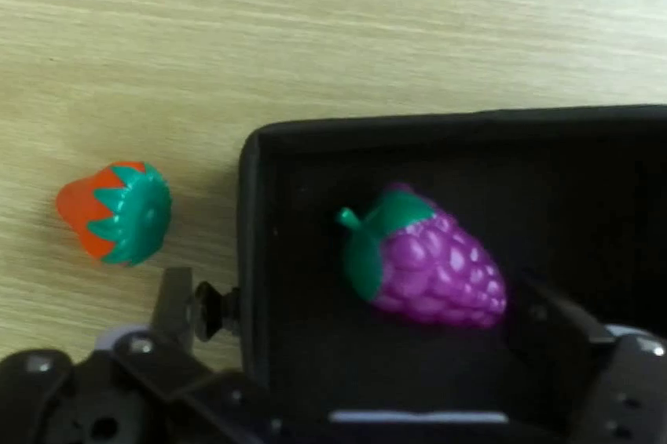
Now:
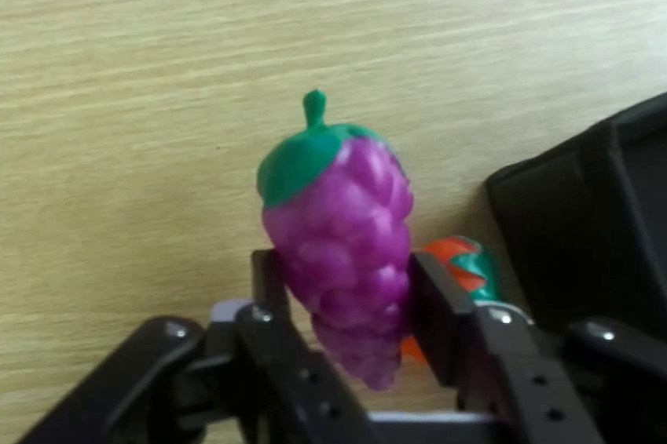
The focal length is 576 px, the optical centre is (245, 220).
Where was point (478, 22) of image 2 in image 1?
[300, 14]
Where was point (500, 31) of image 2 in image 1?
[316, 27]
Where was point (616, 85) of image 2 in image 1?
[398, 103]
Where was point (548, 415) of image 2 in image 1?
on the gripper
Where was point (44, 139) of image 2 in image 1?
out of view
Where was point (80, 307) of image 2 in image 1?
out of view
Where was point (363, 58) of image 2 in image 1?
[190, 18]
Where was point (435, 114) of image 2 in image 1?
[234, 83]
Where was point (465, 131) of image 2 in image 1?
[254, 104]
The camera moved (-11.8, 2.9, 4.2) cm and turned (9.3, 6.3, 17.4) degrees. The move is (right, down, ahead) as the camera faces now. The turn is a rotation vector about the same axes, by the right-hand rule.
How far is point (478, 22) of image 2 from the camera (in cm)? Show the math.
In image 1: (300, 14)
Lens distortion: small
Without the rotation = (300, 14) rotated by (-9.3, -6.3, -17.4) degrees = (189, 116)
Shift in x = 189 - 478 = -289 px
Pixels from centre = 189 - 245 = -56 px
Depth = (focal length × move right - pixels from centre × move ahead) / shift = (576 × (-11.8) - (-56) × 4.2) / (-289) = (-6796.8 - (-235.2)) / (-289) = -6561.6 / (-289) = 22.7 cm
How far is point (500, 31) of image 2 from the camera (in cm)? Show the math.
In image 1: (316, 27)
Lens distortion: small
Without the rotation = (316, 27) rotated by (-9.3, -6.3, -17.4) degrees = (207, 123)
Shift in x = 207 - 500 = -293 px
Pixels from centre = 207 - 245 = -38 px
Depth = (focal length × move right - pixels from centre × move ahead) / shift = (576 × (-11.8) - (-38) × 4.2) / (-293) = (-6796.8 - (-159.6)) / (-293) = -6637.2 / (-293) = 22.7 cm
